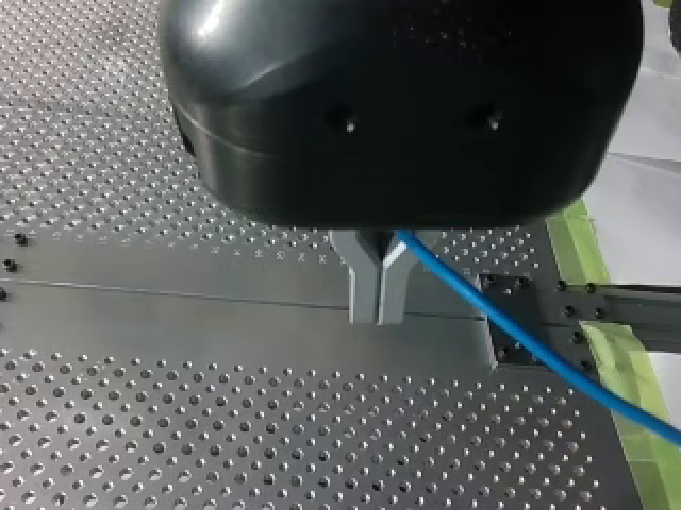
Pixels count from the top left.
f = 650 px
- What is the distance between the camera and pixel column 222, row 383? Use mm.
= 505
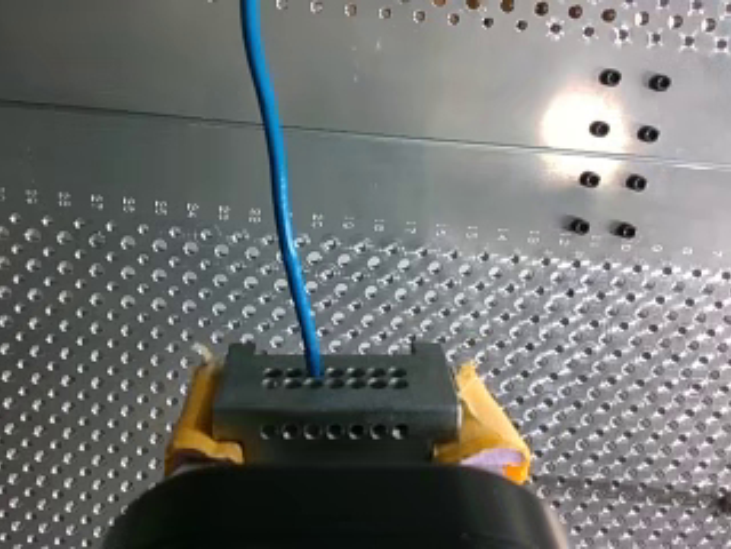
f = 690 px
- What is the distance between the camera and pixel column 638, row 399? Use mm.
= 490
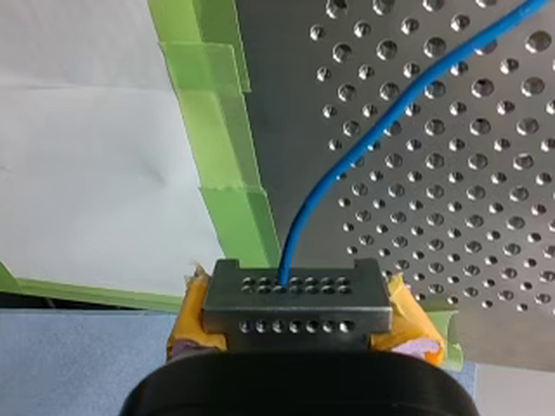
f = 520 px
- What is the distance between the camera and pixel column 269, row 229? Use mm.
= 340
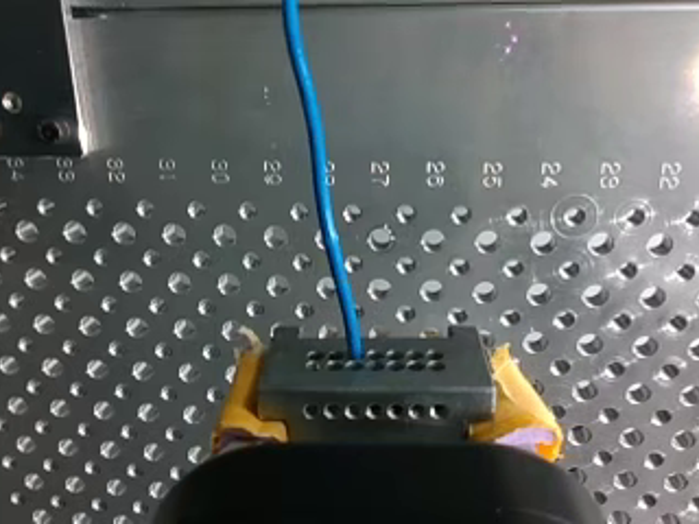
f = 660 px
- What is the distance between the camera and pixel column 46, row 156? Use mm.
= 247
